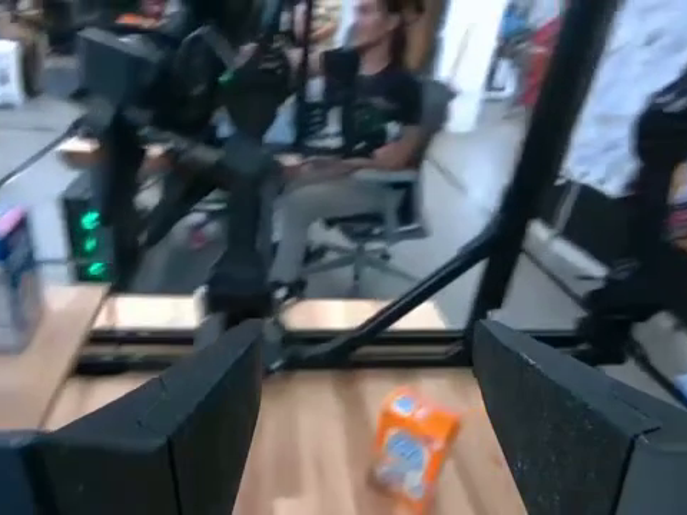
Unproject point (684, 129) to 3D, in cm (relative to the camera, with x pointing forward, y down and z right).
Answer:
(68.8, -18.8, 50.2)

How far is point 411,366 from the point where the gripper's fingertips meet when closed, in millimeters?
642

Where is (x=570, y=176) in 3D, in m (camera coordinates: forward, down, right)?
(3.508, -0.607, 1.702)

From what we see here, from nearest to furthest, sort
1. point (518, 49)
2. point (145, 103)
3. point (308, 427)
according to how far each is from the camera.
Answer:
1. point (145, 103)
2. point (308, 427)
3. point (518, 49)

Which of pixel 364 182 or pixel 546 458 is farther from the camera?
pixel 364 182

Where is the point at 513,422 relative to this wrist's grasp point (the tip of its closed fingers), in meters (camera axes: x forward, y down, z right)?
(-0.022, 0.011, 0.024)

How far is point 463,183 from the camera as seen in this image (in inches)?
164.39

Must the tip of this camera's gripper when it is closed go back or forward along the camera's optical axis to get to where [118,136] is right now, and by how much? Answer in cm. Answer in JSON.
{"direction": "forward", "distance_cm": 21.5}

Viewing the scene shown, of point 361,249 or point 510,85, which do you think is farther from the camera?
point 510,85

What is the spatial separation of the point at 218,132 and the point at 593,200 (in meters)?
3.25

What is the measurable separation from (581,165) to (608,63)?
2.270ft

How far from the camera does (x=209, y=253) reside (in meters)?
2.31

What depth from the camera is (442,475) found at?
0.56m

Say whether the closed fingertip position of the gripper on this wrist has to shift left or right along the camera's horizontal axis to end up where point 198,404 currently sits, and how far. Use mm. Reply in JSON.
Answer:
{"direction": "left", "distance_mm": 29}

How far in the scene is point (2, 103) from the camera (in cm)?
413.8

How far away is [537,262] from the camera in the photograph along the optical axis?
3.06 metres

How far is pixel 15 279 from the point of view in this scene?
419 millimetres

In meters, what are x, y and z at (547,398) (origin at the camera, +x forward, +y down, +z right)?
(0.076, 0.023, 0.034)

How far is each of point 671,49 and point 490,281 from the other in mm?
2965

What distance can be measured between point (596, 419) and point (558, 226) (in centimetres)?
366.0

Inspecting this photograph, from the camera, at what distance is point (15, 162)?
3.31 m

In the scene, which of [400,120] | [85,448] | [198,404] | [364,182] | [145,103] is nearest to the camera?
[85,448]

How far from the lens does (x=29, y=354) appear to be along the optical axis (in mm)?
442

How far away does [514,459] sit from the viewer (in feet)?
0.29

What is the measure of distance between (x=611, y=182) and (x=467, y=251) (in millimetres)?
3047

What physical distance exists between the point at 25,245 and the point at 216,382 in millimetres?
465

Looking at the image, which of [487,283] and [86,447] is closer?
[86,447]
